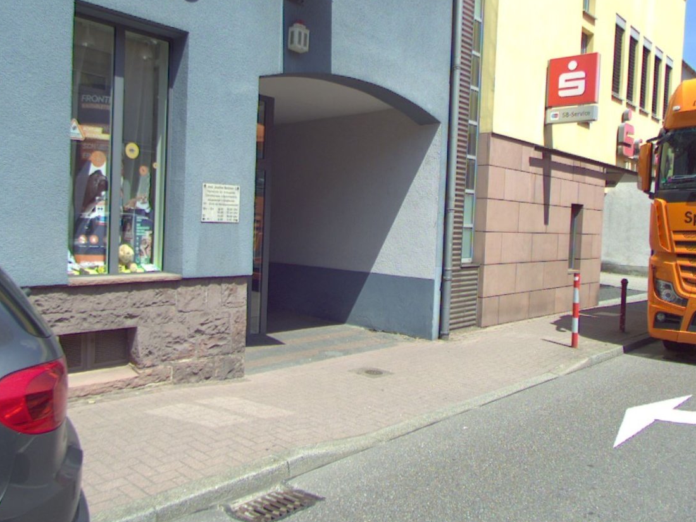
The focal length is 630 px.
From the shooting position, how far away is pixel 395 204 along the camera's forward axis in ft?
30.4

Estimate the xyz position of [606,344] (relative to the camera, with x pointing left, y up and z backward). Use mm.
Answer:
(-3597, -1119, -9164)

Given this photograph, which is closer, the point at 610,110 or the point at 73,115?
the point at 73,115

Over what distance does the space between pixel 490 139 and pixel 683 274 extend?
3210mm

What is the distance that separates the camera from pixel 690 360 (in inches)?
343

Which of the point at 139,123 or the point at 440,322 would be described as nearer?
the point at 139,123

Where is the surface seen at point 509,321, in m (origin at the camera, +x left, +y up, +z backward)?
(-2.63, -0.96, -10.64)

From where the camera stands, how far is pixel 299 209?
415 inches

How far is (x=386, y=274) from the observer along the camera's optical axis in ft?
30.7

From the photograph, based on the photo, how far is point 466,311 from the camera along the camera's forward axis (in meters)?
9.73

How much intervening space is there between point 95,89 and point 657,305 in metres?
7.64

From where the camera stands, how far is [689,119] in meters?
8.86

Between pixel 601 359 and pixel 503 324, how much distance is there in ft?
6.55

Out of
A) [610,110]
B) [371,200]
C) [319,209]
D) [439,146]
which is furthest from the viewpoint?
[610,110]

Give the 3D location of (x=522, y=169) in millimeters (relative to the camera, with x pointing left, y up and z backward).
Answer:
(-2907, 1481, -10783)

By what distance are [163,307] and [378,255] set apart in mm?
4551

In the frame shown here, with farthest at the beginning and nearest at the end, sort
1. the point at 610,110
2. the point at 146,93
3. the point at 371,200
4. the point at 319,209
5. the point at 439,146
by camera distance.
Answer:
the point at 610,110 > the point at 319,209 > the point at 371,200 > the point at 439,146 > the point at 146,93

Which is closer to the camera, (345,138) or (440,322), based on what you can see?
(440,322)

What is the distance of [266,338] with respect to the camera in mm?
8107

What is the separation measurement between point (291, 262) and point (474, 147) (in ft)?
11.4

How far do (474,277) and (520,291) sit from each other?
4.71 feet

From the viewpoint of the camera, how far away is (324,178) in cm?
1015

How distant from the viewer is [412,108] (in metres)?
8.44
